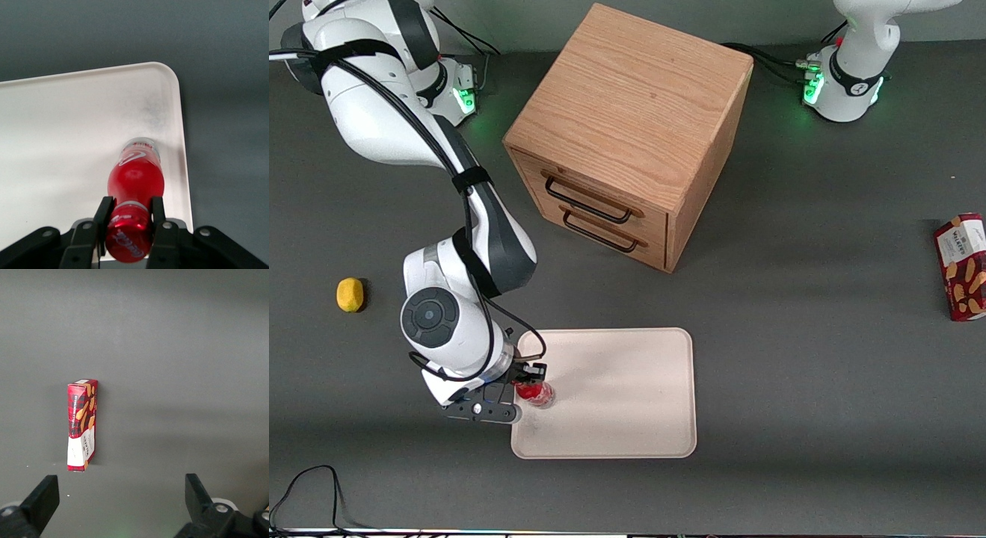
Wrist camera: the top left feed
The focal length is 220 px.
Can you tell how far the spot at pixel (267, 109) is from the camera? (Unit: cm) 27.9 cm.
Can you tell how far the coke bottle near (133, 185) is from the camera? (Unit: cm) 14.9 cm.
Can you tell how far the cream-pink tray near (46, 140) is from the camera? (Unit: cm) 31.1 cm.
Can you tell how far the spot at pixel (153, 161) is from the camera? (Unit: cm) 18.4 cm.
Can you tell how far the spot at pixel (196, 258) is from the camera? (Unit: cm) 9.4 cm.
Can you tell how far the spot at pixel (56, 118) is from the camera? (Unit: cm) 30.8 cm.
